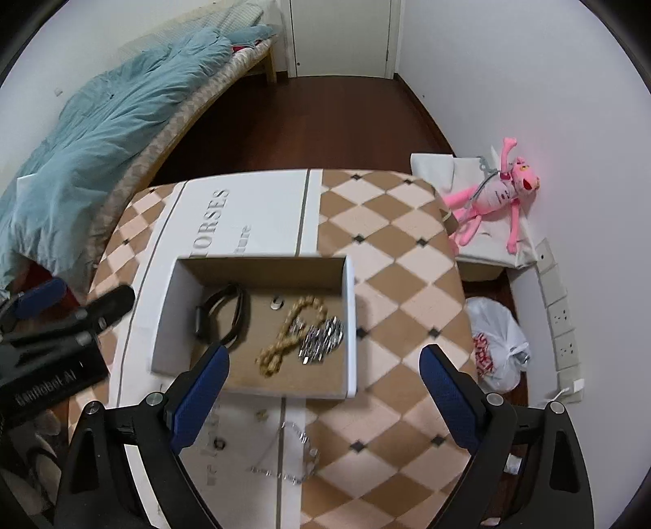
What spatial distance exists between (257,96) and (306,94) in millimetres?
391

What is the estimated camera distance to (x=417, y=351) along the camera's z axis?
0.244 metres

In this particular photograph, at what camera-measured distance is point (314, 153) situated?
43.20 inches

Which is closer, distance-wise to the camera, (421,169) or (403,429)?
(403,429)

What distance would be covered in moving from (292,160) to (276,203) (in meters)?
0.856

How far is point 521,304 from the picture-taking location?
59.4 cm

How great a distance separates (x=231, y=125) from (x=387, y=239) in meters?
1.481

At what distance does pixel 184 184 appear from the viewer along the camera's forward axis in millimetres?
380

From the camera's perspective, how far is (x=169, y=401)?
0.066m

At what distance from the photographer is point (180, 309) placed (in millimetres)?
229

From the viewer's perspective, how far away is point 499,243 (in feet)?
1.952

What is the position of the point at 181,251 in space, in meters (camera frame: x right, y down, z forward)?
(-0.200, -0.035, 0.312)

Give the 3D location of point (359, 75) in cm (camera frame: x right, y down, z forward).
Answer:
(31.0, -176.7, 167.1)

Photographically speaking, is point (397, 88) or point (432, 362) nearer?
point (432, 362)

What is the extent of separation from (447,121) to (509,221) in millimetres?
736

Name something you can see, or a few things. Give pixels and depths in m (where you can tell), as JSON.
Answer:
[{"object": "checkered cloth", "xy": [407, 261], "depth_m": 0.295}, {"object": "plastic bag", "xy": [496, 350], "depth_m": 0.473}, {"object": "silver chain bracelet", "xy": [321, 340]}, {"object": "pink plush toy", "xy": [492, 195], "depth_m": 0.572}, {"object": "open cardboard box", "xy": [350, 326], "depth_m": 0.189}, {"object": "thin silver necklace", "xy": [290, 456]}]

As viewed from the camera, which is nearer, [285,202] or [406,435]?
[406,435]

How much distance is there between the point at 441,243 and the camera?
0.306 meters
